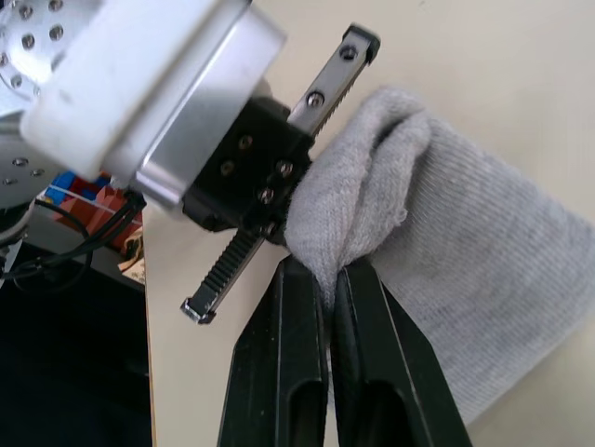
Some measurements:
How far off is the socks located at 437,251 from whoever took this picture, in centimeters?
~9.1 centimeters
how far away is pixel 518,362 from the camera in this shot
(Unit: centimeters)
~8.5 centimeters
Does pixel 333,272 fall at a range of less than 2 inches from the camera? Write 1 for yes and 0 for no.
0
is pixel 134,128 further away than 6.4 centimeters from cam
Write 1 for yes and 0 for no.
1
